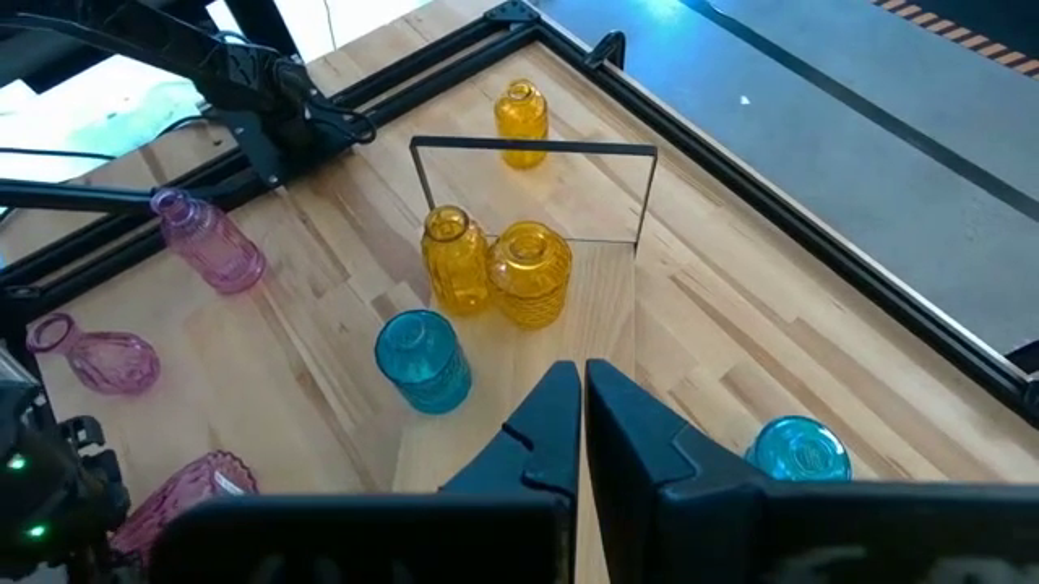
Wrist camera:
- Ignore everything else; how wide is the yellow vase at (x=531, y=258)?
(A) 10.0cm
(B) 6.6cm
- (B)
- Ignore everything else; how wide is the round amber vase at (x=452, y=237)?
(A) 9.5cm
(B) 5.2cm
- (B)
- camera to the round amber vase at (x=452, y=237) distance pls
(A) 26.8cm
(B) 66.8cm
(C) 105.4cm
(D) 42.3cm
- (D)
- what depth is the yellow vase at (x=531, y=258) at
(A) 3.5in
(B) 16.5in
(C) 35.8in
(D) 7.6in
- (B)
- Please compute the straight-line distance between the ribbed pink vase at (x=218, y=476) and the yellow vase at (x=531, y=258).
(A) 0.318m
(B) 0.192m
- (A)
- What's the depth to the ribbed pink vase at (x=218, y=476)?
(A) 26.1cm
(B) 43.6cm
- (B)
